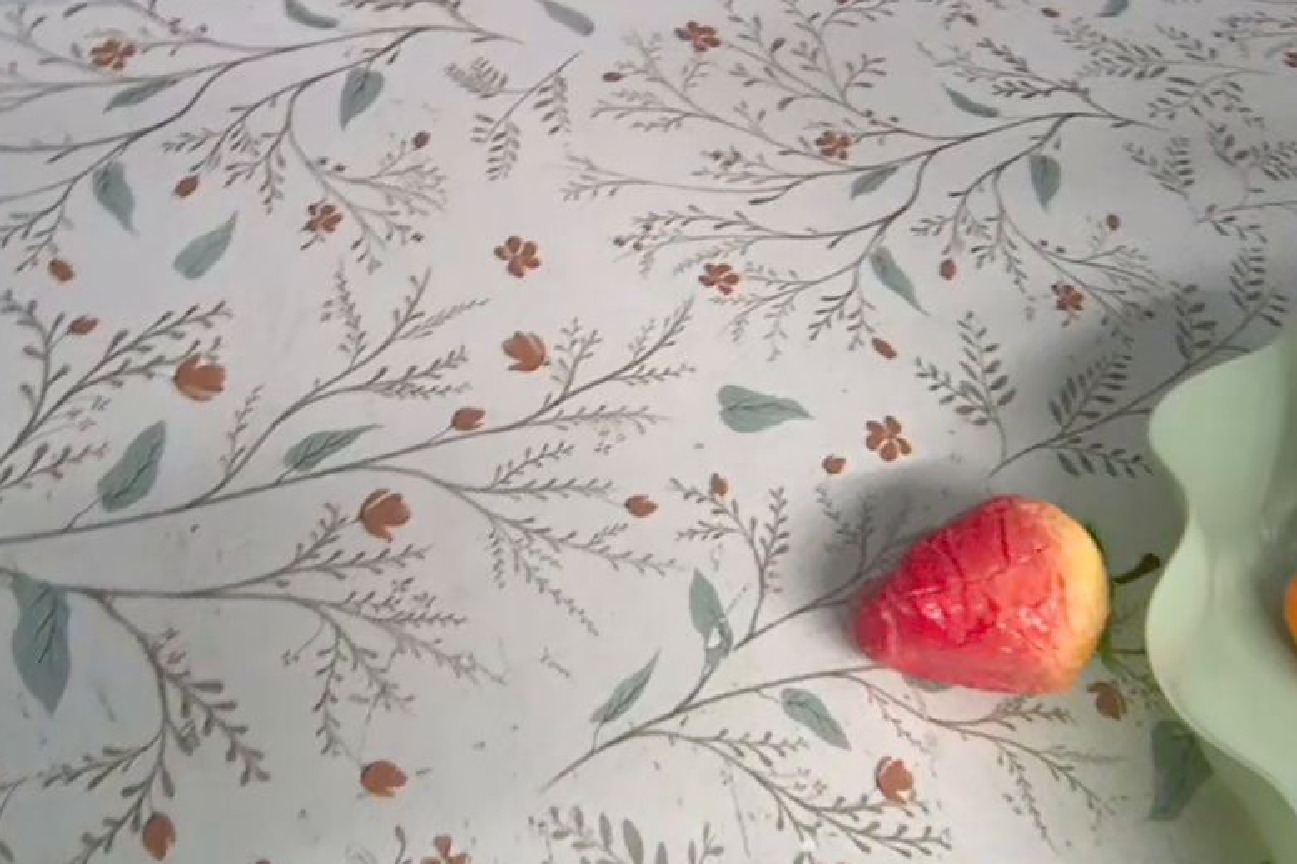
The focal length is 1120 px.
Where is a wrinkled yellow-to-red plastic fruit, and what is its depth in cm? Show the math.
Position in the image: (993, 601)
Edge pixels: (887, 577), (1106, 609)
Size in the image = sqrt((1106 - 887)**2 + (609 - 577)**2) = 221 px
Physical size ~ 5.8 cm
Depth = focal length * physical size / size in the image = 1120 * 5.8 / 221 = 29.4 cm
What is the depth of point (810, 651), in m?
0.337
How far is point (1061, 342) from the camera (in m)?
0.419
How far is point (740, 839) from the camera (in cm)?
30.5
